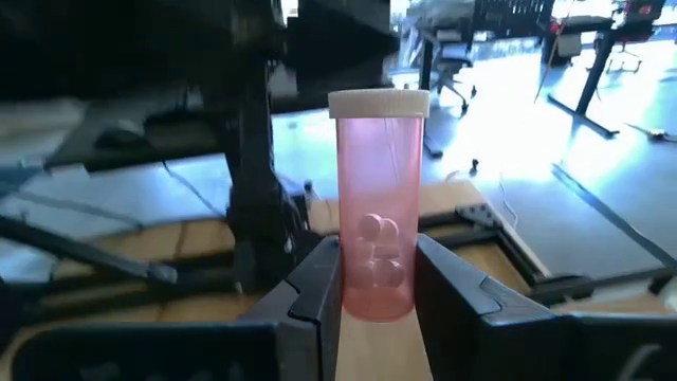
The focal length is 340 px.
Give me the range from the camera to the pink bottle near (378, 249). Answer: 92 millimetres.
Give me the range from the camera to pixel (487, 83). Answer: 3428 millimetres.
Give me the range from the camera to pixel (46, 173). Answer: 730 millimetres.
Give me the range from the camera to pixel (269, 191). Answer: 447 millimetres.
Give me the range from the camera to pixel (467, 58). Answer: 2820 millimetres.
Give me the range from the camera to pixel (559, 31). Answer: 2026 millimetres.
